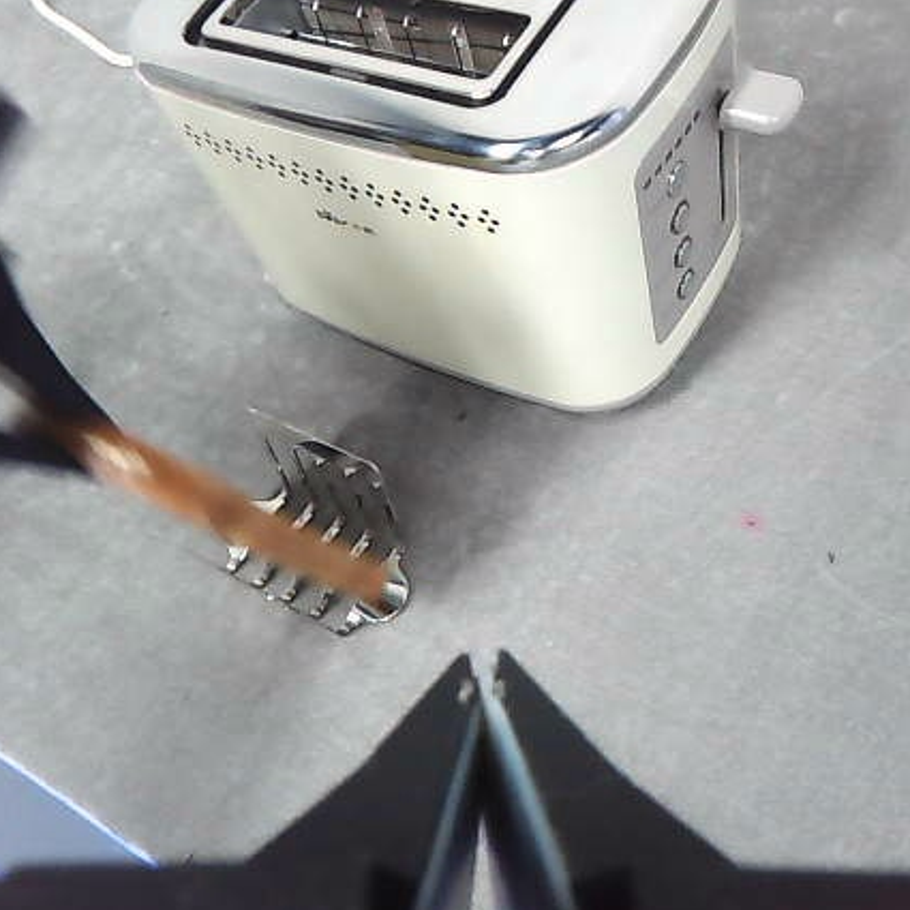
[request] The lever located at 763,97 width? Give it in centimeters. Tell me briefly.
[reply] Edge to edge, the lever located at 763,97 spans 2.8 centimeters.
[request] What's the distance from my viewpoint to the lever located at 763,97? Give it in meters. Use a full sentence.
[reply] From the viewpoint of this photo, the lever located at 763,97 is 0.374 meters away.
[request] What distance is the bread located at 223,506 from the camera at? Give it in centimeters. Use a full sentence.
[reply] The bread located at 223,506 has a depth from the camera of 35.0 centimeters.
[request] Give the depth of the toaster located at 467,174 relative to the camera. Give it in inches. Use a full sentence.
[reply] Looking through the camera, the toaster located at 467,174 is about 13.6 inches away.
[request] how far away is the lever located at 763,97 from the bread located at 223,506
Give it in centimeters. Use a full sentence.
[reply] Measured in 3D, the distance from the bread located at 223,506 to the lever located at 763,97 is 25.7 centimeters.
